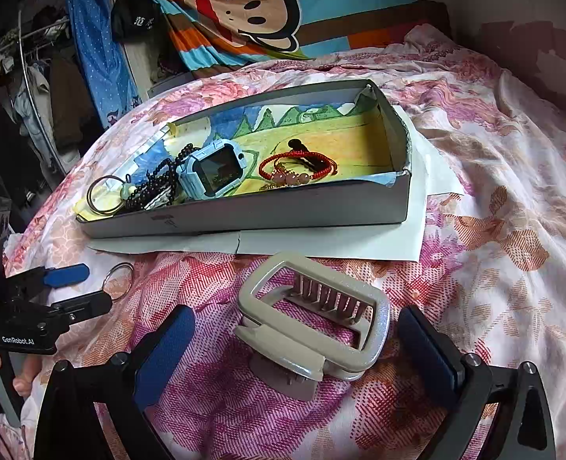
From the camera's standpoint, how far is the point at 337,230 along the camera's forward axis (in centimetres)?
13.9

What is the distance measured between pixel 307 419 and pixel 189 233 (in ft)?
0.487

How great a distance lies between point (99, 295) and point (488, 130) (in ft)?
1.734

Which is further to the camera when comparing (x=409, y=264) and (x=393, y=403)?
(x=409, y=264)

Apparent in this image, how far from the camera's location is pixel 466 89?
45.5 cm

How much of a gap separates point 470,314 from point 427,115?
0.933ft

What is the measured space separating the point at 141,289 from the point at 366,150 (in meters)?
0.210

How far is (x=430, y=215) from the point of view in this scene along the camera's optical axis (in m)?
0.133

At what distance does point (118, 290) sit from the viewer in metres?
0.190

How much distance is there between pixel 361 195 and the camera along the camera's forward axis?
12.0cm

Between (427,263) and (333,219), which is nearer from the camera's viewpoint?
(427,263)

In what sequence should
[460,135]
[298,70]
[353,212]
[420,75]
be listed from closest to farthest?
1. [353,212]
2. [460,135]
3. [420,75]
4. [298,70]

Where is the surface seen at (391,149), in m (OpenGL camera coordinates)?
(0.087, 0.066, -0.175)

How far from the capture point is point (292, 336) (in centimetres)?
8.2

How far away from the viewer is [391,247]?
0.124m

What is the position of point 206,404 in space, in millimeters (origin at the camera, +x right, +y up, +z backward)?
(-39, -86, -93)

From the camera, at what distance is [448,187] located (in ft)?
0.470

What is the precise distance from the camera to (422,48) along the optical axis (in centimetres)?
80.7

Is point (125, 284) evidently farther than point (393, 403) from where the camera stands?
Yes

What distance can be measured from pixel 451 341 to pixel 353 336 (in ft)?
0.157

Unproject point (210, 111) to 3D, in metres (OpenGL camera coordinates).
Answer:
(-0.120, 0.195, -0.352)

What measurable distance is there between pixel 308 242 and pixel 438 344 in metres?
0.091

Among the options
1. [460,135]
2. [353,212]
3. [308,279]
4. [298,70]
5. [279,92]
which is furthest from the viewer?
[298,70]
